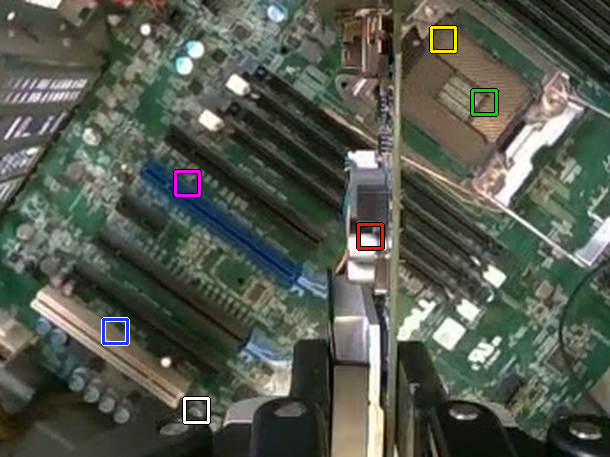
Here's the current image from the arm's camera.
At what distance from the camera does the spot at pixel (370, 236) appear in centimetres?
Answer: 15.1 cm.
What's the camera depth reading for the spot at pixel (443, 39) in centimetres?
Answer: Depth: 31.4 cm.
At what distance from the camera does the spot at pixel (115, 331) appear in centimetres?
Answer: 34.6 cm or so.
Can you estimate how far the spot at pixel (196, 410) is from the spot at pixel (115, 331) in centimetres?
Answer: Close to 5.6 cm.
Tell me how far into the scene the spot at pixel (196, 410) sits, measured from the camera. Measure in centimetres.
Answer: Depth: 35.0 cm.
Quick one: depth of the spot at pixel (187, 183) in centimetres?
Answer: Close to 33.2 cm.
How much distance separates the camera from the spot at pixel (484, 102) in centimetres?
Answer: 31.9 cm.
